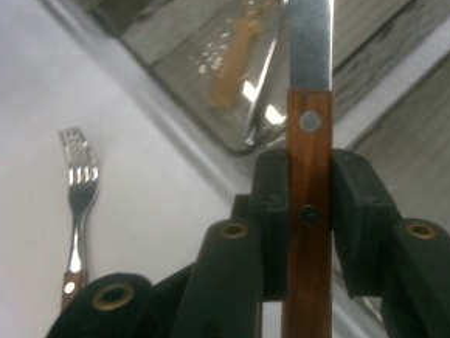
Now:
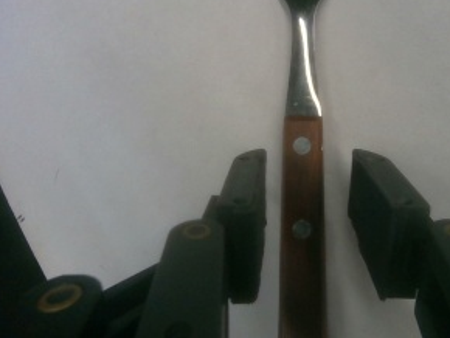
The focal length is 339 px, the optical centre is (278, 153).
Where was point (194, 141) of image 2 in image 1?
[23, 289]
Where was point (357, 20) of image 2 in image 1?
[107, 212]
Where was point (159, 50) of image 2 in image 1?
[8, 240]
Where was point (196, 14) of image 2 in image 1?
[29, 218]
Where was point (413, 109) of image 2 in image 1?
[131, 254]
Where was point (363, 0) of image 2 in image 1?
[110, 201]
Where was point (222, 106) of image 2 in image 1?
[39, 267]
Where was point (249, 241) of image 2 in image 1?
on the gripper
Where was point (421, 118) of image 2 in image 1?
[135, 259]
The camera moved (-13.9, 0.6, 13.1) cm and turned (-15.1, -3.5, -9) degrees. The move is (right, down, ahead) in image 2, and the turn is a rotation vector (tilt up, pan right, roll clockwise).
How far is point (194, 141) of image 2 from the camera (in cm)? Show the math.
Same point in image 1: (23, 289)
Lens distortion: small
With the camera's turn undone = (23, 289) rotated by (15.1, 3.5, 9) degrees = (56, 155)
Parallax in x = 56 - 194 = -138 px
Pixels from centre = 56 - 278 = -222 px
Depth = (focal length · move right - pixels from centre · move ahead) / parallax = (339 · (-13.9) - (-222) · 13.1) / (-138) = (-4712.1 - (-2908.2)) / (-138) = -1803.9 / (-138) = 13.1 cm
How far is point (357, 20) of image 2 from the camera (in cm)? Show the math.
Same point in image 1: (107, 212)
Lens distortion: small
With the camera's turn undone = (107, 212) rotated by (15.1, 3.5, 9) degrees = (132, 97)
Parallax in x = 132 - 357 = -225 px
Pixels from centre = 132 - 278 = -146 px
Depth = (focal length · move right - pixels from centre · move ahead) / parallax = (339 · (-13.9) - (-146) · 13.1) / (-225) = (-4712.1 - (-1912.6)) / (-225) = -2799.5 / (-225) = 12.4 cm
